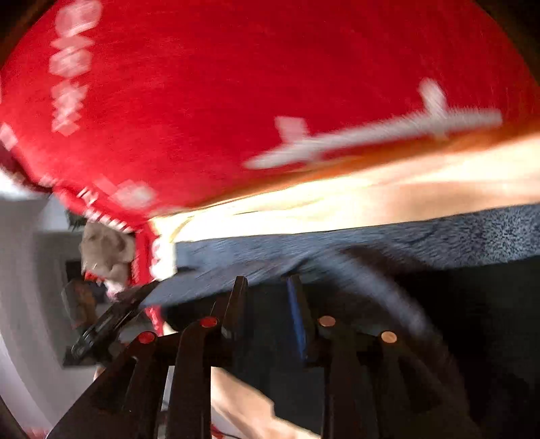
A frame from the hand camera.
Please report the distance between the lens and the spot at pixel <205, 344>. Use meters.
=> 0.067 meters.
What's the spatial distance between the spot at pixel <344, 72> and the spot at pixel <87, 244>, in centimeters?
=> 144.3 centimeters.
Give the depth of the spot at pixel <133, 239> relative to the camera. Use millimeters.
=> 1025 millimeters.
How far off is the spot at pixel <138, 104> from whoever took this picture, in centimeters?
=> 12.0 centimeters.
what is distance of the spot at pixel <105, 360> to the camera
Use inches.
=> 8.2 inches.
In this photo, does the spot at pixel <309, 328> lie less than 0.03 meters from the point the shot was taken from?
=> No.
